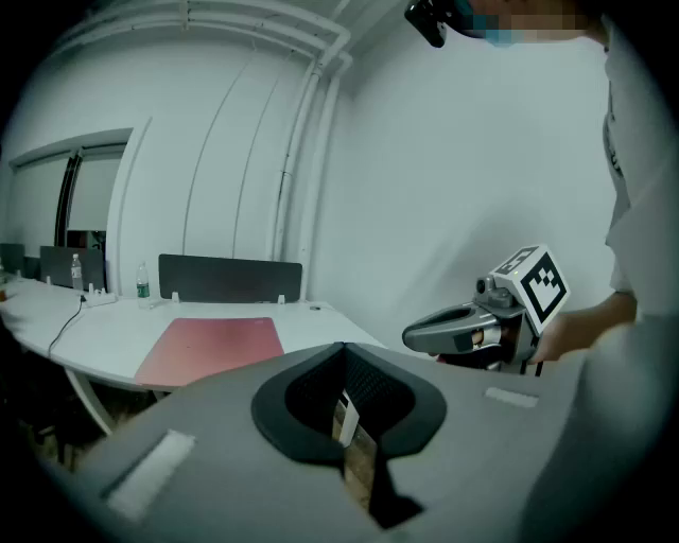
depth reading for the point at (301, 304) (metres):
0.95
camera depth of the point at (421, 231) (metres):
0.58
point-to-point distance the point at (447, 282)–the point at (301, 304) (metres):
0.78
